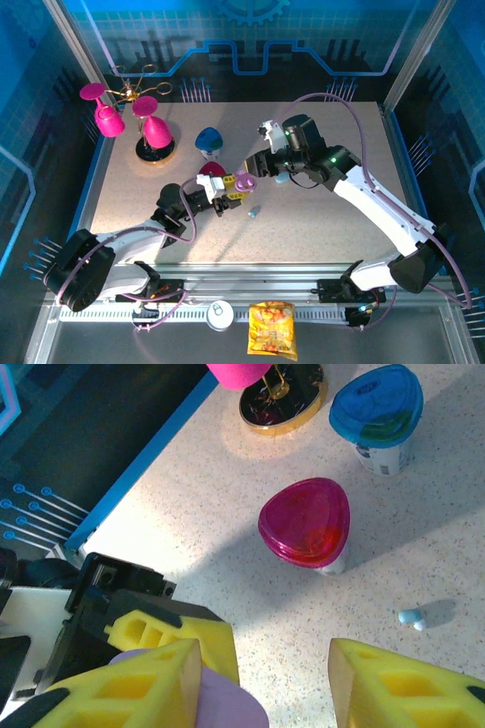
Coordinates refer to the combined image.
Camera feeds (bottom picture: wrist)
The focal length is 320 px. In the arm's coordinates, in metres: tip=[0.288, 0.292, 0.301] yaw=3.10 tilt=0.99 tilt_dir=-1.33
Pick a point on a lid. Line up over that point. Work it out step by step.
Lid: at (231, 708)
Going straight down, the gripper lands at: (375, 685)
Gap right in the picture ~ -0.016 m
Gap up in the picture ~ -0.015 m
Picture right, in the arm's axes = (cos(yaw), sin(yaw)) = (cos(3.10), sin(3.10)) = (-0.999, 0.042)
Picture up, in the arm's axes = (-sin(yaw), cos(yaw)) = (-0.042, -0.999)
Move = gap right * picture right + gap up * picture up = -0.016 * (-0.999, 0.042) + (-0.015) * (-0.042, -0.999) = (0.017, 0.014) m
New position = tip + move = (0.288, 0.292) + (0.017, 0.014) = (0.305, 0.306) m
Distance to move = sqrt(0.017**2 + 0.014**2) = 0.022 m
Lined up before moving (within 0.02 m)? 0.022 >= 0.02, so no
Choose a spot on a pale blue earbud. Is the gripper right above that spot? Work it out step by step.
Pale blue earbud: at (412, 618)
Going straight down, the gripper lands at: (375, 685)
Gap right in the picture ~ 0.049 m
Gap up in the picture ~ 0.061 m
Picture right, in the arm's axes = (cos(yaw), sin(yaw)) = (cos(3.10), sin(3.10)) = (-0.999, 0.042)
Picture up, in the arm's axes = (-sin(yaw), cos(yaw)) = (-0.042, -0.999)
Move = gap right * picture right + gap up * picture up = 0.049 * (-0.999, 0.042) + 0.061 * (-0.042, -0.999) = (-0.052, -0.059) m
New position = tip + move = (0.288, 0.292) + (-0.052, -0.059) = (0.236, 0.233) m
Distance to move = sqrt((-0.052)**2 + (-0.059)**2) = 0.079 m
Lined up (within 0.02 m)? 0.079 >= 0.02, so no
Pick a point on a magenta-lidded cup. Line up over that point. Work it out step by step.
Magenta-lidded cup: at (306, 522)
Going straight down, the gripper lands at: (375, 685)
Gap right in the picture ~ -0.030 m
Gap up in the picture ~ 0.146 m
Picture right, in the arm's axes = (cos(yaw), sin(yaw)) = (cos(3.10), sin(3.10)) = (-0.999, 0.042)
Picture up, in the arm's axes = (-sin(yaw), cos(yaw)) = (-0.042, -0.999)
Move = gap right * picture right + gap up * picture up = -0.030 * (-0.999, 0.042) + 0.146 * (-0.042, -0.999) = (0.024, -0.147) m
New position = tip + move = (0.288, 0.292) + (0.024, -0.147) = (0.312, 0.145) m
Distance to move = sqrt(0.024**2 + (-0.147)**2) = 0.149 m
Lined up before moving (within 0.02 m)? 0.149 >= 0.02, so no
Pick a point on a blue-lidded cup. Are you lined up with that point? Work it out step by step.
Blue-lidded cup: at (378, 409)
Going straight down, the gripper lands at: (375, 685)
Gap right in the picture ~ 0.058 m
Gap up in the picture ~ 0.262 m
Picture right, in the arm's axes = (cos(yaw), sin(yaw)) = (cos(3.10), sin(3.10)) = (-0.999, 0.042)
Picture up, in the arm's axes = (-sin(yaw), cos(yaw)) = (-0.042, -0.999)
Move = gap right * picture right + gap up * picture up = 0.058 * (-0.999, 0.042) + 0.262 * (-0.042, -0.999) = (-0.069, -0.259) m
New position = tip + move = (0.288, 0.292) + (-0.069, -0.259) = (0.219, 0.033) m
Distance to move = sqrt((-0.069)**2 + (-0.259)**2) = 0.268 m
Lined up (within 0.02 m)? 0.268 >= 0.02, so no
